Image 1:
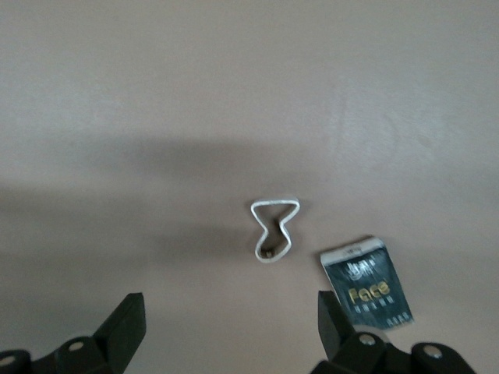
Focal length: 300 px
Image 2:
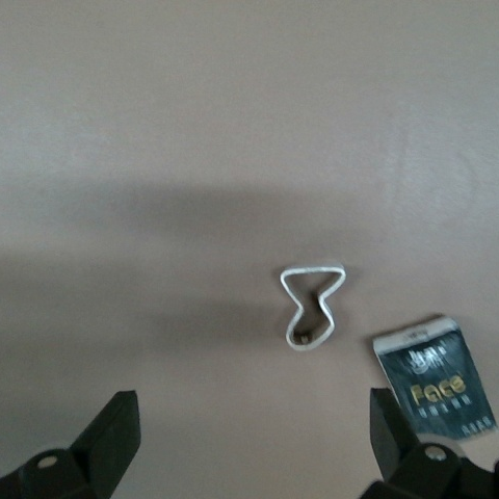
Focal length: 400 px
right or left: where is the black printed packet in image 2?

Right

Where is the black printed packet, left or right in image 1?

Right

